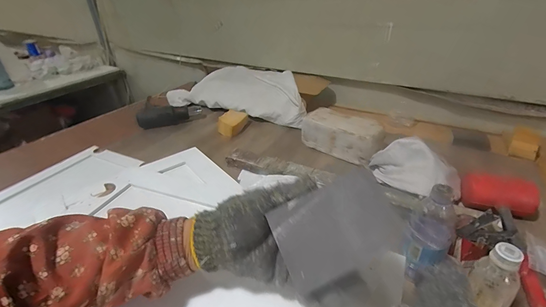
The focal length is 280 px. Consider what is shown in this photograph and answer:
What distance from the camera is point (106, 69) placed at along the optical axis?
205.4cm

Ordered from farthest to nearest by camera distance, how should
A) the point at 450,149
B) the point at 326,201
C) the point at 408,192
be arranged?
the point at 450,149, the point at 408,192, the point at 326,201

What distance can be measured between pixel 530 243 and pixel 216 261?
0.570m

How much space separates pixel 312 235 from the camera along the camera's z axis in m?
0.232

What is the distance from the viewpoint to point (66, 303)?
0.232m

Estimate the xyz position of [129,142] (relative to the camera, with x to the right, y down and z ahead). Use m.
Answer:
(-0.539, -0.040, 1.052)

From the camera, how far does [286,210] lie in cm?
24.0

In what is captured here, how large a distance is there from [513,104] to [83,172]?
1423mm

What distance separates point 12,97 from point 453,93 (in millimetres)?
2285

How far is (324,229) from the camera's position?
231mm

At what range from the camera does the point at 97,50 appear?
214.8 cm

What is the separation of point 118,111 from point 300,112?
0.866 meters

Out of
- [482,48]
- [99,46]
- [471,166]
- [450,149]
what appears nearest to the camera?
[471,166]

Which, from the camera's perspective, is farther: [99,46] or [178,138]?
[99,46]

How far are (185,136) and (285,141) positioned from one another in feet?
1.189

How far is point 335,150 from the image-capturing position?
842 mm

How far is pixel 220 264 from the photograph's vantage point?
0.881 ft

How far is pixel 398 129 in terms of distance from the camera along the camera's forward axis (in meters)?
1.026

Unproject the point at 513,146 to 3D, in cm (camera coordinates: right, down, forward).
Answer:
(72.7, -2.2, 84.7)

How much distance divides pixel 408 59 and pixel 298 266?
1.083 metres

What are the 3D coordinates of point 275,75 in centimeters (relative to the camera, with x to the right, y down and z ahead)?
(1.2, -34.1, 123.3)

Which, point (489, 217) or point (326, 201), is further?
point (489, 217)

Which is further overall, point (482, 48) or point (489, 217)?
point (482, 48)
